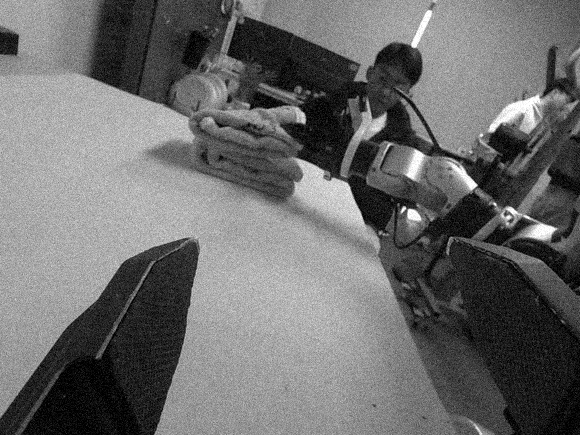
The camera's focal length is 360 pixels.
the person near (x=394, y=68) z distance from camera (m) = 1.02
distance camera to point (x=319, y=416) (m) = 0.20
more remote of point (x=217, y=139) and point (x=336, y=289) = point (x=217, y=139)
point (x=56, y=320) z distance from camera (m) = 0.19
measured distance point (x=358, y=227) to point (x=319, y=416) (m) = 0.35
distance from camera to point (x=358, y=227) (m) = 0.52
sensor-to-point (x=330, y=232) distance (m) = 0.46
